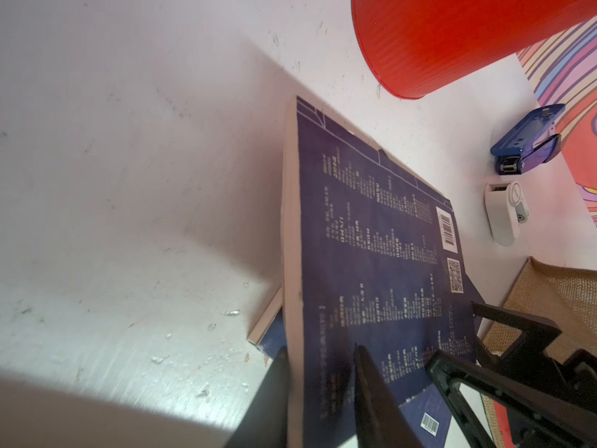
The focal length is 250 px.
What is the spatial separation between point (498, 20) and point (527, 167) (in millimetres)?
226

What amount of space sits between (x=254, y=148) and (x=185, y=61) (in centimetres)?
5.0

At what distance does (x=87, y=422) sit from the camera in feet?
0.382

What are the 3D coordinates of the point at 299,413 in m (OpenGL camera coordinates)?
(0.001, -0.054, -0.077)

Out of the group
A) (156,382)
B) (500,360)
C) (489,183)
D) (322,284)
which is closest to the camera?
(322,284)

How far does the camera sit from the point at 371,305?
0.366ft

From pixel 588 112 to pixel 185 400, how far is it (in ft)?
2.049

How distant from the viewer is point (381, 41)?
16.3cm

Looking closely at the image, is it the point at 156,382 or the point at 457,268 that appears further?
the point at 457,268

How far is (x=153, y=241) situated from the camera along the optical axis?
12.5 centimetres

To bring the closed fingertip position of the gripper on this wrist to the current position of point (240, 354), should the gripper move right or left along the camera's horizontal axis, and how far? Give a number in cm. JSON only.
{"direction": "left", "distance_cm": 4.1}

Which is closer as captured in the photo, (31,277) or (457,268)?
(31,277)

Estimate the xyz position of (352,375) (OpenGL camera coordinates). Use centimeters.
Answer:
(2.1, -5.4, -9.5)

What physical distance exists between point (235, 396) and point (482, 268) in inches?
11.05

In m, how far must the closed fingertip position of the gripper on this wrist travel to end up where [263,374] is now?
0.072

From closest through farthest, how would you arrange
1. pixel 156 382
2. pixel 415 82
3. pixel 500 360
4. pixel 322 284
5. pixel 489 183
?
pixel 322 284
pixel 156 382
pixel 415 82
pixel 500 360
pixel 489 183

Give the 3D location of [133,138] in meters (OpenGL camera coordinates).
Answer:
(-0.074, 0.036, -0.120)

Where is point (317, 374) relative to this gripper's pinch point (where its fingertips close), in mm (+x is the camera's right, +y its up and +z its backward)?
(-2, 2, 12)

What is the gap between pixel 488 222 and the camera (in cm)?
27.5

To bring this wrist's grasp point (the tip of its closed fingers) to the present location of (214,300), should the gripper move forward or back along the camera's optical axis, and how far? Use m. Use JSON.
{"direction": "forward", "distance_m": 0.043}

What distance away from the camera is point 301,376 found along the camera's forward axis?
80 mm

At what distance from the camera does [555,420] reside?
0.108m

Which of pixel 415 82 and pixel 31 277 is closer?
pixel 31 277

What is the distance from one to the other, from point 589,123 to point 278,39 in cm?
54.9

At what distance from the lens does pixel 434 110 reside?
22.4 centimetres

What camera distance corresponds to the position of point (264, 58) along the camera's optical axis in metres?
0.147

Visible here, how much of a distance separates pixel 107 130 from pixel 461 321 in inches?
9.89
